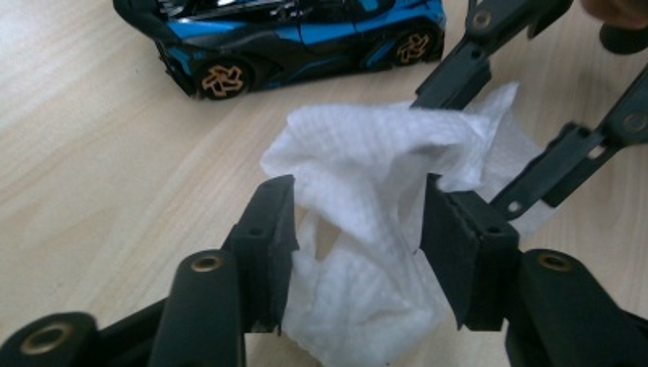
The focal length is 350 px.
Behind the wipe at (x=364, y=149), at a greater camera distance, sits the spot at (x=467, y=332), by 2 cm.
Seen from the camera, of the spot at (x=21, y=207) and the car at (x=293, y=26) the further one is the car at (x=293, y=26).
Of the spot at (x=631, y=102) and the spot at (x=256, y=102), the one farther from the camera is the spot at (x=256, y=102).
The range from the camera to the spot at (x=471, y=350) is 11 cm.
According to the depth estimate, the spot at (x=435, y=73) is 12 cm from the camera.
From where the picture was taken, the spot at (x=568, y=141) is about 10 cm away.
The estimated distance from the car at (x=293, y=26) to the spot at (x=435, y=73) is 6 cm.
